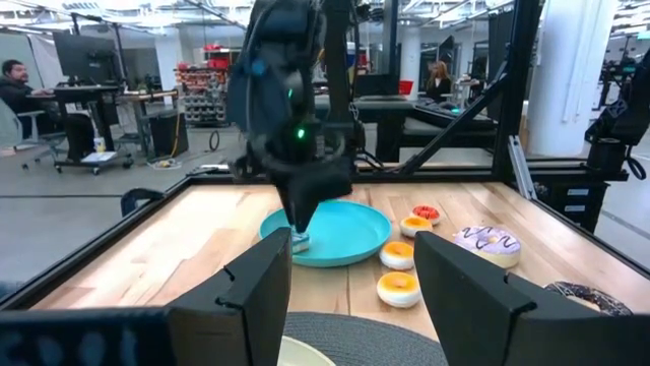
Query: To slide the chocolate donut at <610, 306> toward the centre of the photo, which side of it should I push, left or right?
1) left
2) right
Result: 2)
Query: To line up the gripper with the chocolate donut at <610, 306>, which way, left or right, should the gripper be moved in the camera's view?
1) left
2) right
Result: 2)
